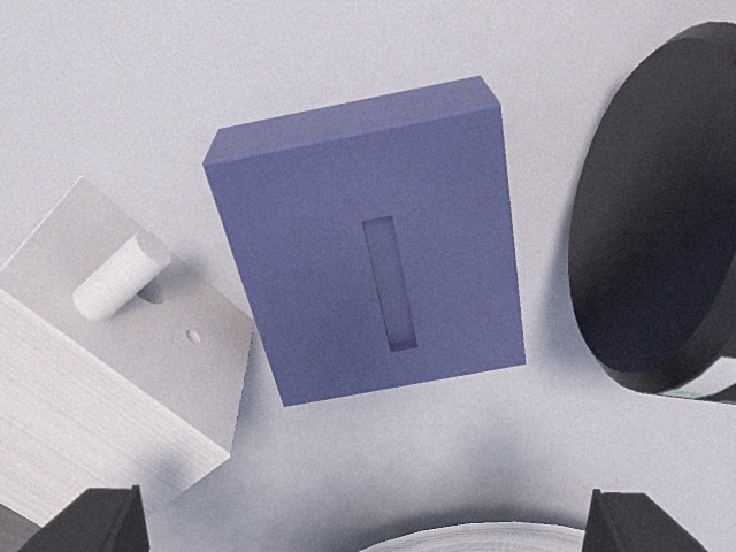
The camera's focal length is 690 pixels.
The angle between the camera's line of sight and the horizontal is 60 deg.
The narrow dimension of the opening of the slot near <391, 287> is 0.008 metres.
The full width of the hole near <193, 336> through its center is 0.005 metres.
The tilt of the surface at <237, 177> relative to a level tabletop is 0 deg.
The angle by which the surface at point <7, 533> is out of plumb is 0 deg.
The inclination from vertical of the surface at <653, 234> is 0 deg.
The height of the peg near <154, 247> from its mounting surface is 0.023 metres.
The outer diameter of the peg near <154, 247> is 0.010 metres.
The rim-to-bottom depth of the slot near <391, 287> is 0.004 metres.
